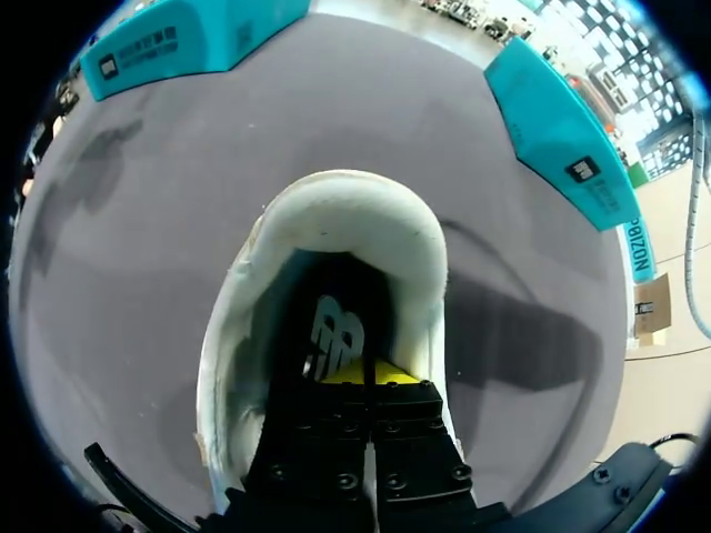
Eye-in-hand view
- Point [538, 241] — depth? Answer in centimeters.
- Point [538, 241] sits about 23.9 centimeters away.
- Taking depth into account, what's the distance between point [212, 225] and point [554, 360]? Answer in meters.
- Just about 0.385 meters.
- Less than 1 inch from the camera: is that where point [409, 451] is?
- no
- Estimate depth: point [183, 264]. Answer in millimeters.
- It's about 126 millimeters away.
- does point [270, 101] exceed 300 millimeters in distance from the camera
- no
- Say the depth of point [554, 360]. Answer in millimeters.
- 215 millimeters from the camera.
